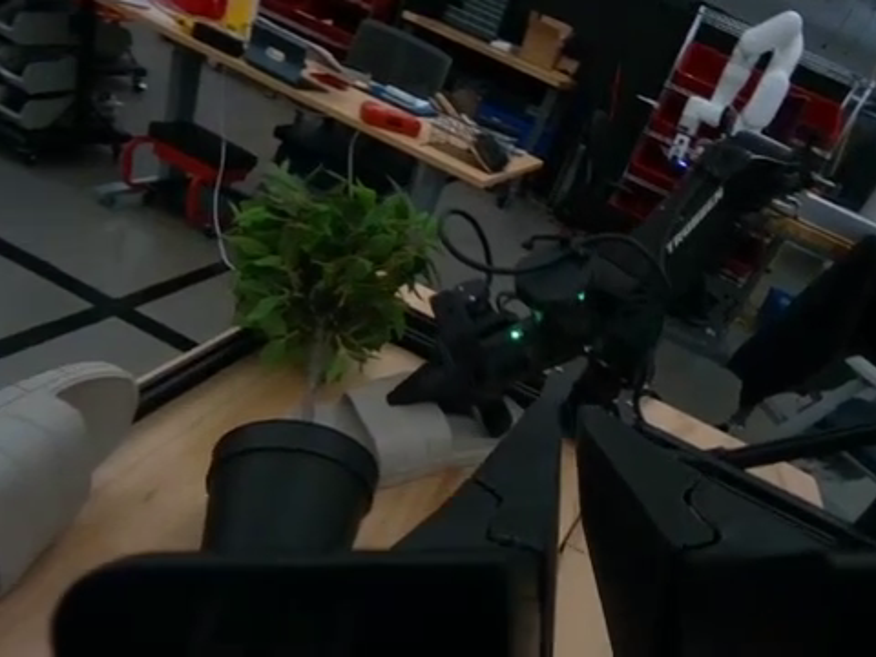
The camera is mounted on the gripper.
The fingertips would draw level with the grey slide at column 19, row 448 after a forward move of 7.5 inches.
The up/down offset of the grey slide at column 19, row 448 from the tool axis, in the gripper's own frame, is 4.6 inches down.
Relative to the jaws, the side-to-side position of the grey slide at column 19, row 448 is 11.5 inches to the left.
